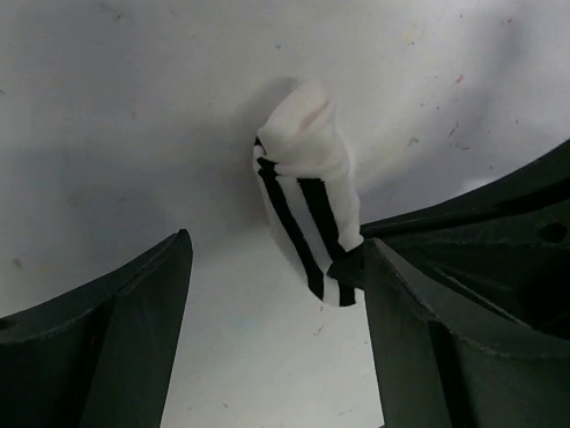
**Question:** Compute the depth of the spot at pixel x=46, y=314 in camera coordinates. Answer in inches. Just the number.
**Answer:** 3.3

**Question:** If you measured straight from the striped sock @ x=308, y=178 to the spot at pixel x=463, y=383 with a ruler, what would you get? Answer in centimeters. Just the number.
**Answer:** 8.8

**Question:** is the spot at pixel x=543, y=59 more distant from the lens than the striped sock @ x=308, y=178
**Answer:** yes

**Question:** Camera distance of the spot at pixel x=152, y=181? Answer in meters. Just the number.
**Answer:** 0.148

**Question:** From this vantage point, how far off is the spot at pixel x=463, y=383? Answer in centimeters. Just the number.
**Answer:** 6.3

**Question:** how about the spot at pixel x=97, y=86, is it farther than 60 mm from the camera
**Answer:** yes

